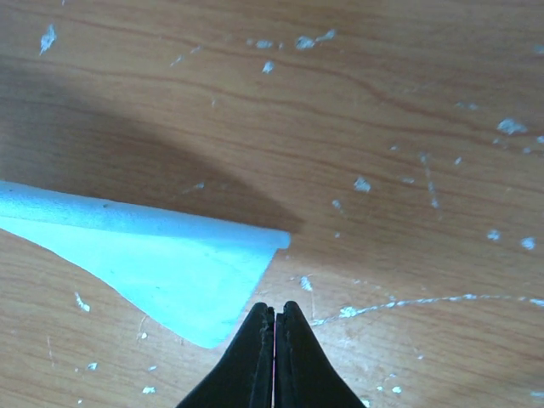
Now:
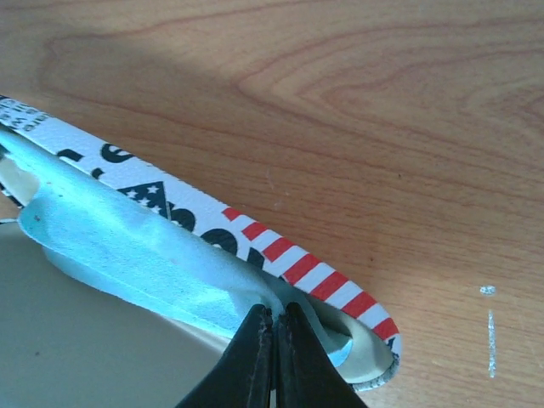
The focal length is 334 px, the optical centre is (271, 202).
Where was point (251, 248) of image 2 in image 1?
out of view
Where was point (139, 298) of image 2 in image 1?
out of view
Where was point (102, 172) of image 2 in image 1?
out of view
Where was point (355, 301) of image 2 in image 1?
out of view
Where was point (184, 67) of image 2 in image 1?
out of view
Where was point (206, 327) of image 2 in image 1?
out of view
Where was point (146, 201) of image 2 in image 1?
out of view
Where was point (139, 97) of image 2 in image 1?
out of view
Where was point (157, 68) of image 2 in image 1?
out of view
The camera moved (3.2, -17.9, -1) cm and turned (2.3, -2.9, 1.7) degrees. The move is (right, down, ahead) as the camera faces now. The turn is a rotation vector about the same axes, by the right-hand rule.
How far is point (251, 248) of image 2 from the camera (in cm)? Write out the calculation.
In image 1: out of view, so can't triangulate
Depth ≈ 8.3 cm
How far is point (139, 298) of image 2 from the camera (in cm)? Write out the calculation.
In image 1: out of view, so can't triangulate
Depth ≈ 12.8 cm
